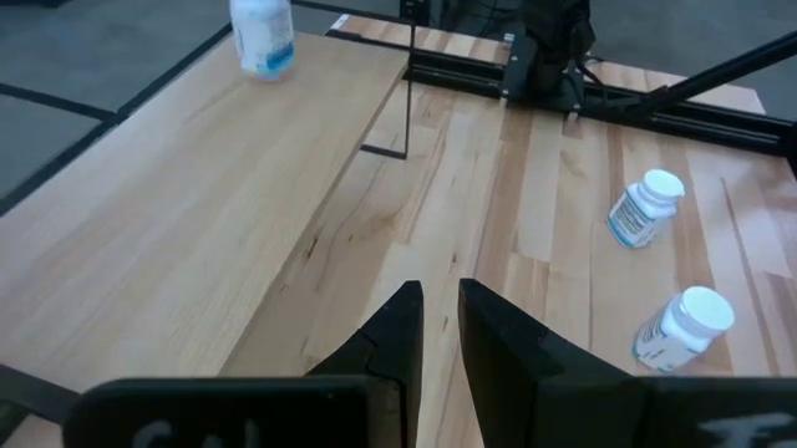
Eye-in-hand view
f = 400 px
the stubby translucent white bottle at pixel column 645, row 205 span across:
2 in
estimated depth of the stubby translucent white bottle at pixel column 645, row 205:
17 in
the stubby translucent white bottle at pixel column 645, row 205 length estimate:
4 in
